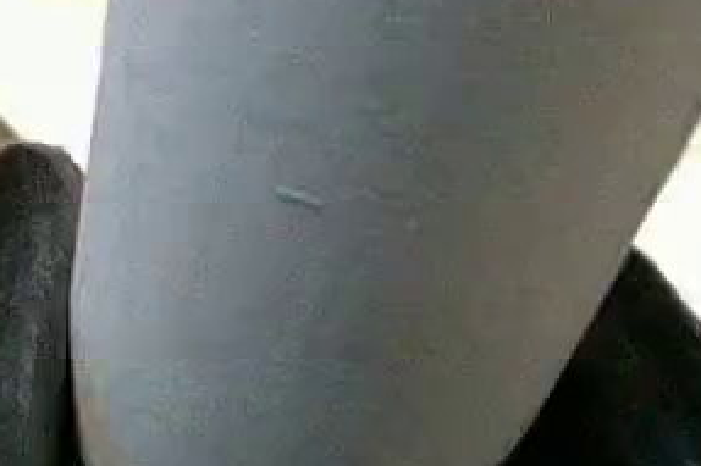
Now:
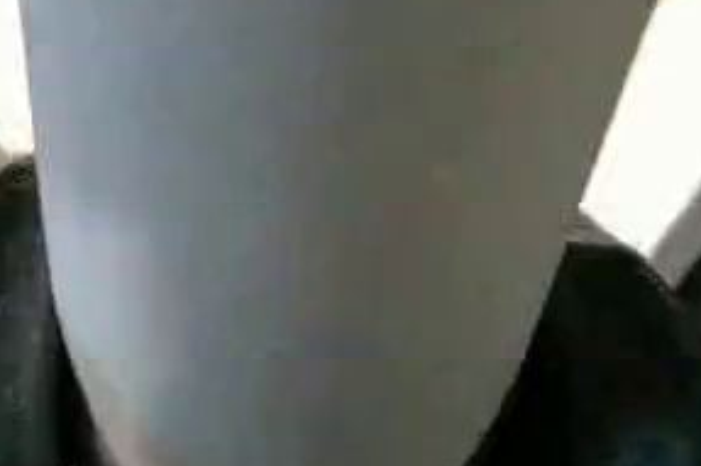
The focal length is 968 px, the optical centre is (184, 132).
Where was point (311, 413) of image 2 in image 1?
moved
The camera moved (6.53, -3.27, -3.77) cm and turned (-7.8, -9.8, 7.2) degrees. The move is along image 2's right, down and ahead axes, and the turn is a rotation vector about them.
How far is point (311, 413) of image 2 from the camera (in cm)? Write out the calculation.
Match in image 1: it moved, so can't triangulate
Depth ≈ 6.5 cm
